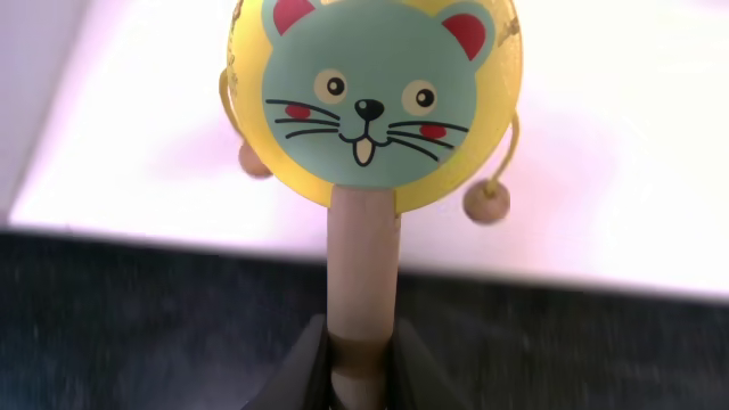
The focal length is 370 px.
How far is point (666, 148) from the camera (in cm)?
17.0
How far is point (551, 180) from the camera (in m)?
0.159
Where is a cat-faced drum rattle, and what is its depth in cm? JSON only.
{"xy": [370, 84], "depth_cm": 7.5}
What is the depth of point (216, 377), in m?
0.202
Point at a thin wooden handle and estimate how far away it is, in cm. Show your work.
Location: (362, 227)
Opposite edges: (328, 297), (394, 300)
Size in pixels = sqrt((394 - 328)^2 + (300 - 297)^2) = 66 px
Actual size ≈ 1.5 cm
Distance from the camera = focal length * actual size / size in pixels = 370 * 1.5 / 66 = 8.4 cm
